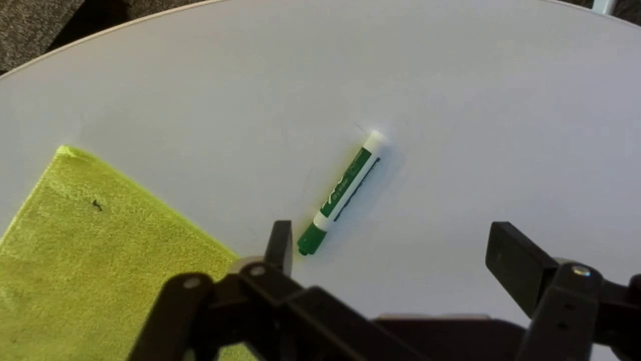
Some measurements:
What depth would a depth sensor at the camera report for the surface at (428, 74)?
=> About 29.6 cm.
Where along the depth axis is the surface at (315, 139), counting from the camera?
=> About 30.0 cm.
Who's farther from the camera here, the surface at (510, 73) or the surface at (519, 242)?
=> The surface at (510, 73).
